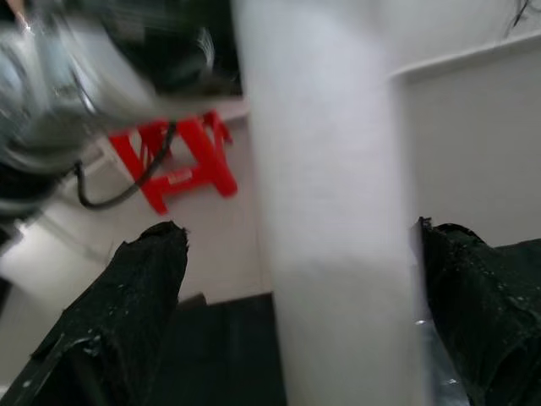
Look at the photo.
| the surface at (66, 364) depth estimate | 0.06m |
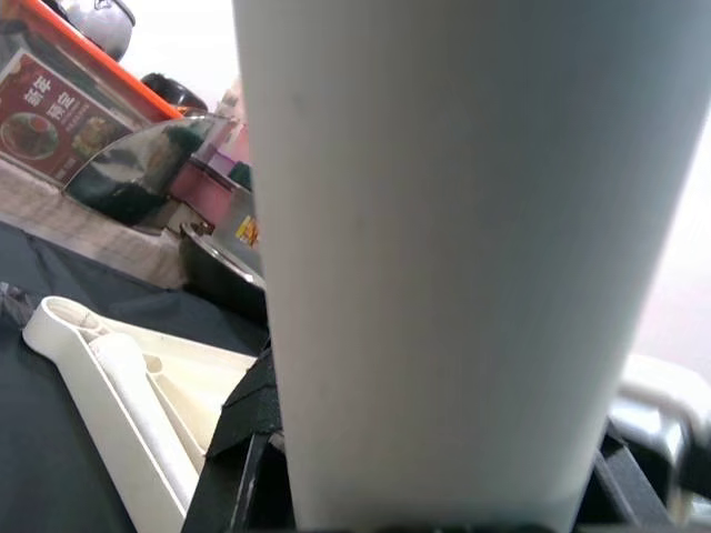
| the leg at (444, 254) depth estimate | 0.05m |
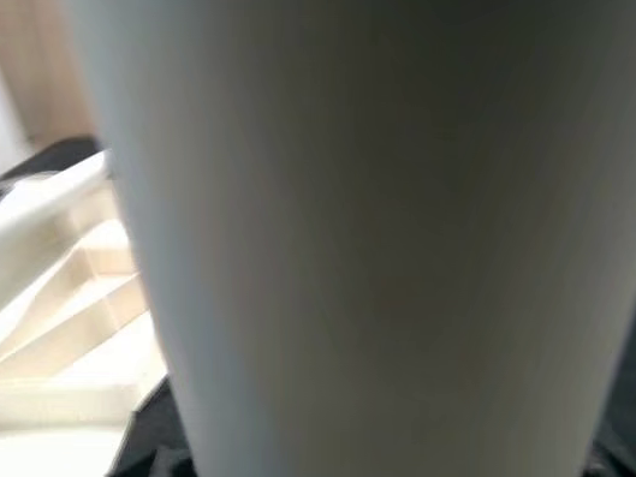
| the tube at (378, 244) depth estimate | 0.05m |
